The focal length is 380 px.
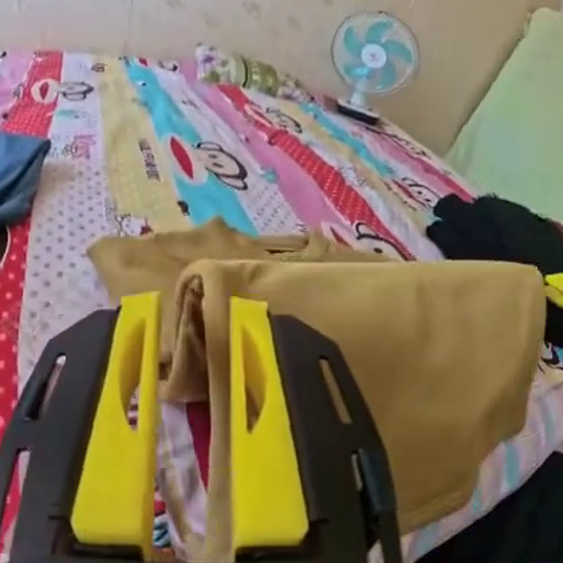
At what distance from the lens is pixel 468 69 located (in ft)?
7.542

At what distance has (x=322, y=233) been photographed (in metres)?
0.784

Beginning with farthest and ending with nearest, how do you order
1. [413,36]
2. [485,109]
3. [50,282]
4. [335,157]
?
1. [485,109]
2. [413,36]
3. [335,157]
4. [50,282]

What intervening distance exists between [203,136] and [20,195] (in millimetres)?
583

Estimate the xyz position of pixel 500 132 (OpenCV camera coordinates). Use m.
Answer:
(1.594, -1.054, 2.407)

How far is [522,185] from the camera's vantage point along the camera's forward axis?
2.281 meters

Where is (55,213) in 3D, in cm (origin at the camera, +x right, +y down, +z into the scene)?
(-34.5, -11.2, 51.3)

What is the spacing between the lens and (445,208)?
101.2 cm

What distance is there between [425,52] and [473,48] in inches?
18.14

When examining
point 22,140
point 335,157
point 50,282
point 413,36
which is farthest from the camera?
point 413,36

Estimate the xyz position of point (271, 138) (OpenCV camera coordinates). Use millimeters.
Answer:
(-21, -451, 1166)

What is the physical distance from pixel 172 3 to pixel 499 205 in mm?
1573

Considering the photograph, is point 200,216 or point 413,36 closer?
point 200,216

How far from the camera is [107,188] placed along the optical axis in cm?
61.5

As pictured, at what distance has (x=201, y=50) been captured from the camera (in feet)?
5.225

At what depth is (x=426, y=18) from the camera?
1935 millimetres

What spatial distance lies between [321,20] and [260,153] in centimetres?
128.0

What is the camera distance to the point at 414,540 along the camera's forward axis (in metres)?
0.351

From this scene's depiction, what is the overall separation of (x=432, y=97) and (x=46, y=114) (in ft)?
7.863

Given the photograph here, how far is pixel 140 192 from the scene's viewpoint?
0.641 meters

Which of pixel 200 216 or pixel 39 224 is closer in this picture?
pixel 39 224

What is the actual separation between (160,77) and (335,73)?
1.049 meters

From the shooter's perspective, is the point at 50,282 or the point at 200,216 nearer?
the point at 50,282
